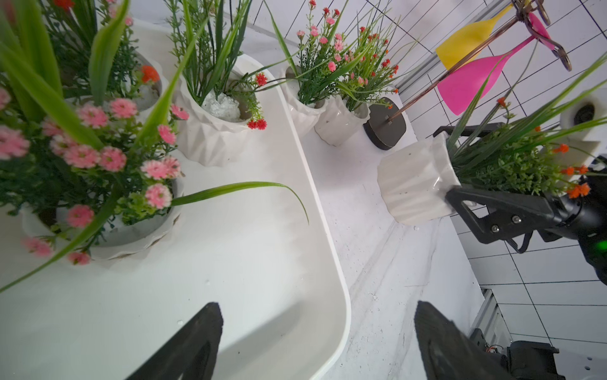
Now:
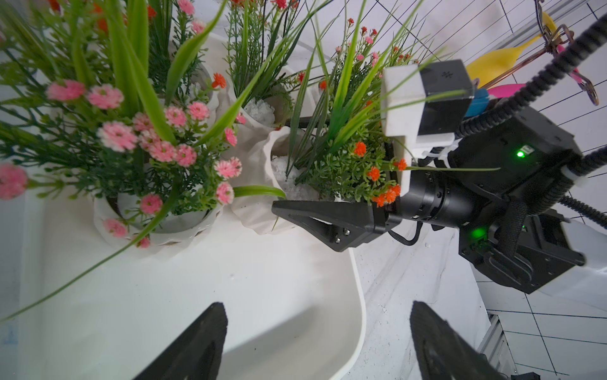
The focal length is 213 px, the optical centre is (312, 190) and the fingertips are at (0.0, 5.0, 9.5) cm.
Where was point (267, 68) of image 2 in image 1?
[217, 57]
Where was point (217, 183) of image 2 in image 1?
[148, 186]
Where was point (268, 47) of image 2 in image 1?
[216, 34]
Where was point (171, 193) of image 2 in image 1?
[107, 203]
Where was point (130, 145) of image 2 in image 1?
[18, 152]
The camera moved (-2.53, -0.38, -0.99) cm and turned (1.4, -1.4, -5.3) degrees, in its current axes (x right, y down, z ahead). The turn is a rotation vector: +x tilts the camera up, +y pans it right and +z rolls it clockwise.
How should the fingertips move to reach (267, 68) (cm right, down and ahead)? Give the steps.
Match in image 1: (217, 57)
Lens distortion: small
With the camera's turn undone = (217, 57) rotated by (-1.4, 1.4, 5.3) degrees = (237, 58)
Parallax in x = 237 - 267 = -30 px
Pixels from centre = 237 - 312 = -75 px
Depth = (focal length * move right - pixels from centre * move ahead) / parallax = (213 * (-2.53) - (-75) * (-0.99)) / (-30) = (-538.89 - 74.25) / (-30) = -613.14 / (-30) = 20.4 cm
Right of the camera: about -4.4 cm
Down from the camera: about -10.9 cm
Offset = (right, down, depth) - fingertips = (-4.4, -10.9, 20.4) - (0.0, 5.0, 9.5) = (-4.4, -15.9, 10.9) cm
Between the fingers? no
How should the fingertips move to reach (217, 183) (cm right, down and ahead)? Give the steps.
Match in image 1: (148, 186)
Lens distortion: small
With the camera's turn undone = (148, 186) rotated by (-1.4, 1.4, 5.3) degrees = (157, 177)
Parallax in x = 157 - 217 = -60 px
Pixels from centre = 157 - 312 = -155 px
Depth = (focal length * move right - pixels from centre * move ahead) / parallax = (213 * (-2.53) - (-155) * (-0.99)) / (-60) = (-538.89 - 153.45) / (-60) = -692.34 / (-60) = 11.5 cm
Right of the camera = (x - centre x) * depth / focal length = (217 - 312) * 11.5 / 213 = -5.1 cm
Down from the camera = (y - centre y) * depth / focal length = (183 - 190) * 11.5 / 213 = -0.4 cm
Offset = (right, down, depth) - fingertips = (-5.1, -0.4, 11.5) - (0.0, 5.0, 9.5) = (-5.1, -5.4, 2.0) cm
Between the fingers? no
